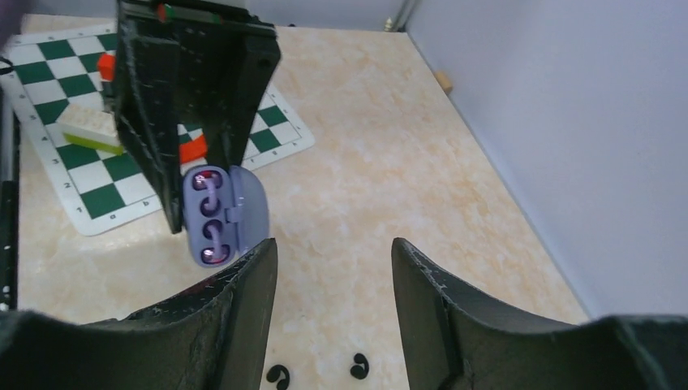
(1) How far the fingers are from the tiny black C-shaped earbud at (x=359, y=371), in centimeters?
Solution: about 30.4 centimeters
